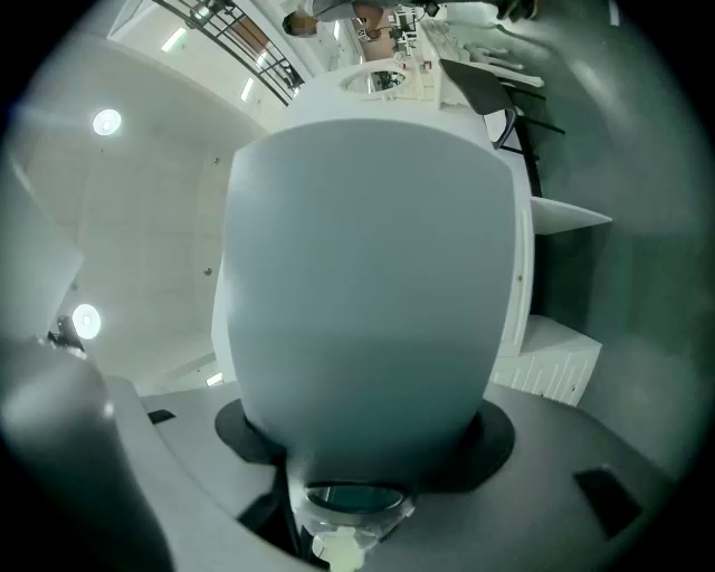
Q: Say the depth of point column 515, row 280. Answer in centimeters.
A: 45.3 centimeters
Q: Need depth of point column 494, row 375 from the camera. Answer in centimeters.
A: 51.5 centimeters
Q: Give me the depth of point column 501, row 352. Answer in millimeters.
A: 500 millimeters
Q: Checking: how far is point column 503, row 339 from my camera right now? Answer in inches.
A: 19.4 inches
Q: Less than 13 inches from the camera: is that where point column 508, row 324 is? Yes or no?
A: no
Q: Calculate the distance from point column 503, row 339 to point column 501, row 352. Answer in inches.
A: 2.2 inches
